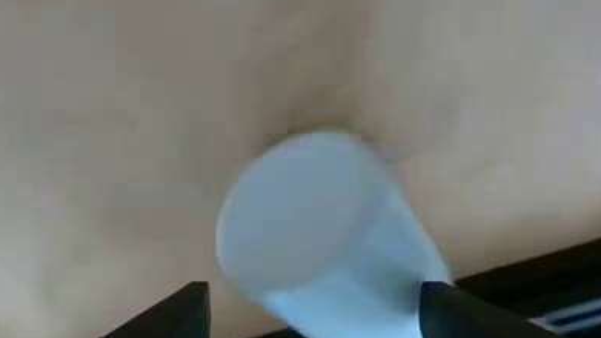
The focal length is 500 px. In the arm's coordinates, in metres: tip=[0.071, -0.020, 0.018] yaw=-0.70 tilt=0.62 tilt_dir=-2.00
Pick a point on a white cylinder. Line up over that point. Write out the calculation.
White cylinder: at (332, 261)
Spot straight below the gripper: (287, 201)
Gap right in the picture: about 0.002 m
Gap up in the picture: about 0.018 m (measured parallel to the ground, though from here the point appears below the landing spot)
Picture right, in the arm's axes = (cos(yaw), sin(yaw)) = (cos(-0.70), sin(-0.70)) = (0.765, -0.644)
Picture up, in the arm's axes = (-sin(yaw), cos(yaw)) = (0.644, 0.765)
Move = gap right * picture right + gap up * picture up = 0.002 * (0.765, -0.644) + 0.018 * (0.644, 0.765) = (0.013, 0.012) m
New position = tip + move = (0.071, -0.020) + (0.013, 0.012) = (0.084, -0.008) m
Length of the move = sqrt(0.013^2 + 0.012^2) = 0.018 m
Lined up before the move (within 0.02 m)? 0.018 < 0.02, so yes
